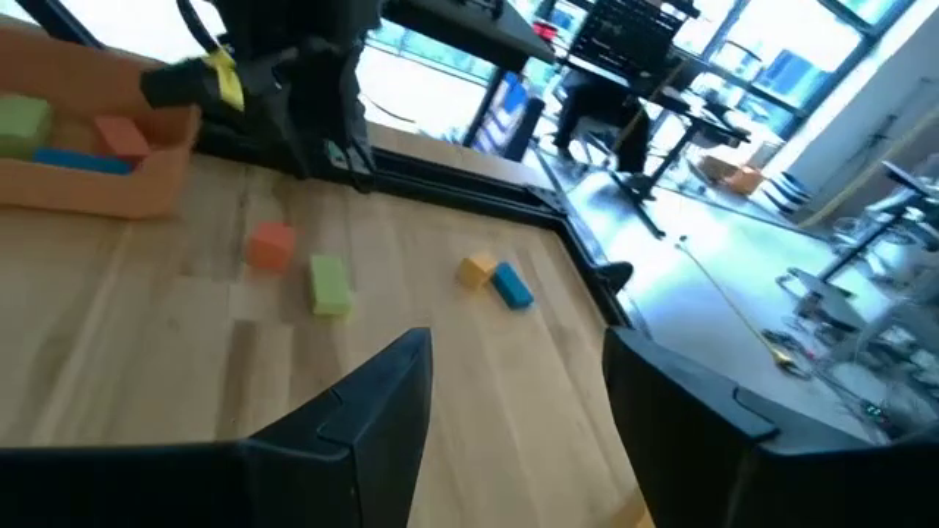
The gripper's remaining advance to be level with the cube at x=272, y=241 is 11 inches.
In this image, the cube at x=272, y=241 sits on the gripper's left.
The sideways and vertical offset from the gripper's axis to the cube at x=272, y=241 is 7 inches left and 3 inches down.
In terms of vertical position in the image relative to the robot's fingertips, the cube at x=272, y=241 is further up.
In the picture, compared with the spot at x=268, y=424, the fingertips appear higher.
